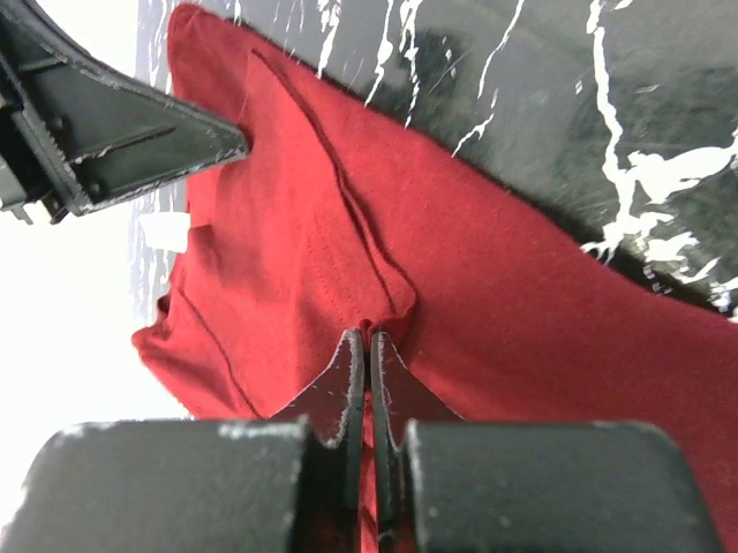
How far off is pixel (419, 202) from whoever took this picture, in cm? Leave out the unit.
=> 15.2
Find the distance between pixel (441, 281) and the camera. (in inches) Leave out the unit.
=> 5.7
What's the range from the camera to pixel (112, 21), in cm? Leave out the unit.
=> 44.3
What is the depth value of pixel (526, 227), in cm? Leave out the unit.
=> 12.3
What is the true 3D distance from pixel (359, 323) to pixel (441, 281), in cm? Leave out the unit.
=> 3.9
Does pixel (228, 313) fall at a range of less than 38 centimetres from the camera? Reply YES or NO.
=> YES.
